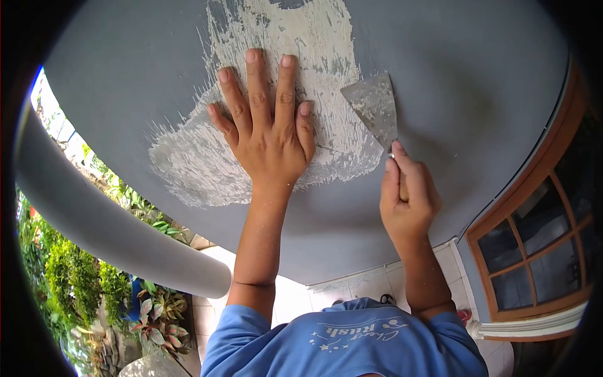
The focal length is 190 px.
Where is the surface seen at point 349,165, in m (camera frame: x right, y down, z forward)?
(0.061, -0.043, 0.300)

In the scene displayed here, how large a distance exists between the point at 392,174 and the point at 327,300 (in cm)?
130.7

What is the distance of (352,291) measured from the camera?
1.257 metres

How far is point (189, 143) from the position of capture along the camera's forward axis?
20.1cm

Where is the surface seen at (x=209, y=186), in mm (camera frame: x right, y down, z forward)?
(-160, -10, 276)

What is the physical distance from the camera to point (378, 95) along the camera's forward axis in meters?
0.187

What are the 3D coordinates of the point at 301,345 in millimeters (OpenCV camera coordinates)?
(-12, 212, 207)

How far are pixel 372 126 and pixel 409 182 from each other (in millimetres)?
75

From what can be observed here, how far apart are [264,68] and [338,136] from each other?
0.435ft

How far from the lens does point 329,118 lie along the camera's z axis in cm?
22.0

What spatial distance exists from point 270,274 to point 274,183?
185mm

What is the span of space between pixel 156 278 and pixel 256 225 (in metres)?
1.406

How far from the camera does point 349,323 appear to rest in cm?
26.0

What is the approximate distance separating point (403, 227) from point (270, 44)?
0.240m

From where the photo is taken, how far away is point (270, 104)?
0.180 metres

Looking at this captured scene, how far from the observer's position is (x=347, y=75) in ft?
0.575

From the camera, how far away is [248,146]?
20.2cm

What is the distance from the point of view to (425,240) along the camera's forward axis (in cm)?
23.4
